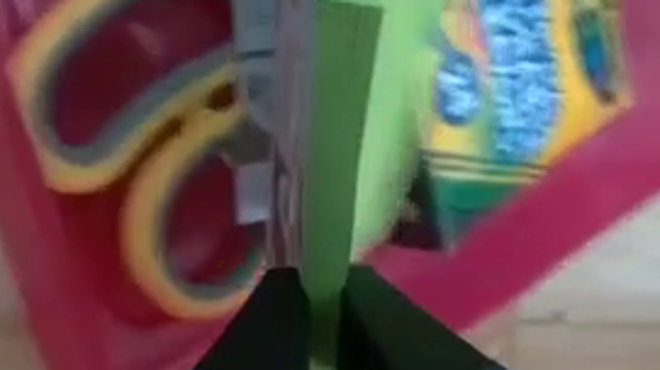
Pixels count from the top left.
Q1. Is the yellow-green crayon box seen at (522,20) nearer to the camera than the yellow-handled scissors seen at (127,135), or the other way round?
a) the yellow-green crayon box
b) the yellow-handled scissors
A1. b

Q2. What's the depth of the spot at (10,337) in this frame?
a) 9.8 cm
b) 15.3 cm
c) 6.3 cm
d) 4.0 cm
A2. b

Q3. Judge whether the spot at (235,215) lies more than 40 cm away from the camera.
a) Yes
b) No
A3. b

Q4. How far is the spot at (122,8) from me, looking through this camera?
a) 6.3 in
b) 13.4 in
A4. a

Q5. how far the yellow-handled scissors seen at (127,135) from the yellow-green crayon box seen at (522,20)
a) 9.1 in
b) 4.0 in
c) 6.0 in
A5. b

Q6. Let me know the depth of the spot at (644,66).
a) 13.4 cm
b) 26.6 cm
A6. b

